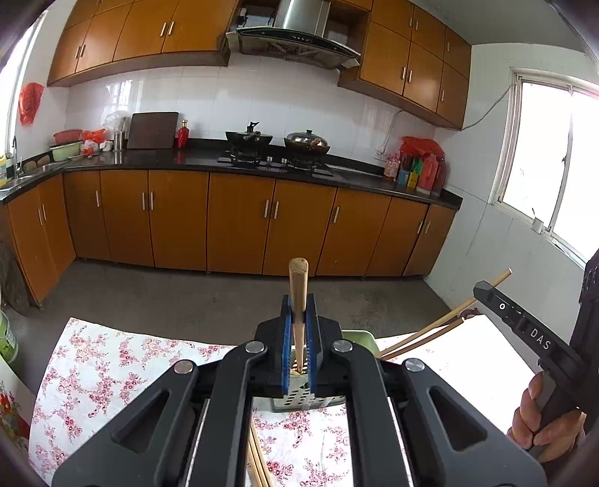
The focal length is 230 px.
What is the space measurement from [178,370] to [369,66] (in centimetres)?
172.1

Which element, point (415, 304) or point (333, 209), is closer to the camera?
point (333, 209)

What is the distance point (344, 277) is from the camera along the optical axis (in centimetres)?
180.0

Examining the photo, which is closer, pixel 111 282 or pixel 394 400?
pixel 394 400

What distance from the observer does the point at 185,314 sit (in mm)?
1153

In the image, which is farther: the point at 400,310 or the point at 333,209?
the point at 400,310

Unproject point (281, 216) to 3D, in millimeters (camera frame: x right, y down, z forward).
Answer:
(-102, -158, 1358)

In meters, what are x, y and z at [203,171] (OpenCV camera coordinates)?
(-0.513, -0.390, 1.130)

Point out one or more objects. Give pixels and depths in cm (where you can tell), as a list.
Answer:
- bamboo chopstick (298,285): 10.7 cm
- pale green perforated utensil holder (300,402): 28.1 cm
- floral cloth (112,375)
- window (547,157)

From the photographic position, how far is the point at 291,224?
4.581 feet

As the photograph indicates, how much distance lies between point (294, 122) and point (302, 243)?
940mm

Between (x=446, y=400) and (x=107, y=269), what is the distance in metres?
1.854

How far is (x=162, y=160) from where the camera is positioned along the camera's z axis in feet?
3.672

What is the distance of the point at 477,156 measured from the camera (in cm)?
138.2

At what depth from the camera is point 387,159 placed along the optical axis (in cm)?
188.4

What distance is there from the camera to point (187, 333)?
1046 millimetres

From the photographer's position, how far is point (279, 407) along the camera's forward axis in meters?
0.283

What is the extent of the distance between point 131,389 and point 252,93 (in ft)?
5.916
